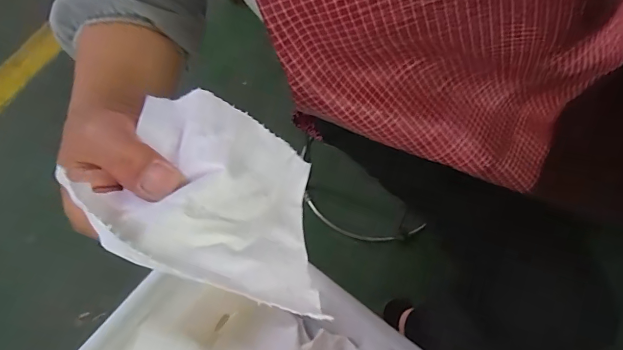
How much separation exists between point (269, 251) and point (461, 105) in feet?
0.758

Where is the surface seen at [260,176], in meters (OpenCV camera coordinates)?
(-0.030, 0.001, 0.237)

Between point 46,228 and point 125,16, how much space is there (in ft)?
3.000

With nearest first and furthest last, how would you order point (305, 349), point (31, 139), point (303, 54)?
point (303, 54), point (305, 349), point (31, 139)

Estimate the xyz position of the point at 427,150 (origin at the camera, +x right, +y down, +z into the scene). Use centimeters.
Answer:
(10.0, -2.1, 35.0)

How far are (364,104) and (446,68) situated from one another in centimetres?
7.5

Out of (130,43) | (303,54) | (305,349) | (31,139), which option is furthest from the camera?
(31,139)

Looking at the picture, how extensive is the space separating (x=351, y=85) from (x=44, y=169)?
124.6 cm

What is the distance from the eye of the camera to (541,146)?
0.393 meters

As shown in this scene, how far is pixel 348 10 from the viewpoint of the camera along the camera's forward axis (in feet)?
0.807

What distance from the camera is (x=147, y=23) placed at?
32.1 centimetres

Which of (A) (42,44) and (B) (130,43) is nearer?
(B) (130,43)

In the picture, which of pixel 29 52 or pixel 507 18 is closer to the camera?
pixel 507 18

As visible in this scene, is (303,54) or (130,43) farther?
(130,43)

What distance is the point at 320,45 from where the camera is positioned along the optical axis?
0.904 ft

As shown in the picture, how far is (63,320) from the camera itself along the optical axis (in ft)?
2.947

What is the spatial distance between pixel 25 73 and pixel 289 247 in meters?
1.371

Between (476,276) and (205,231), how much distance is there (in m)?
0.419

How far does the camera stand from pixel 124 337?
627 millimetres

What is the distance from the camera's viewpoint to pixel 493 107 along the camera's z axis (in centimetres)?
36.6

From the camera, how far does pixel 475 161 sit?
364 millimetres

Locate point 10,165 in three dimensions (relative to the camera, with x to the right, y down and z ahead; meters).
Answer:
(-0.857, -0.028, 1.159)

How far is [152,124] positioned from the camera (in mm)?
226
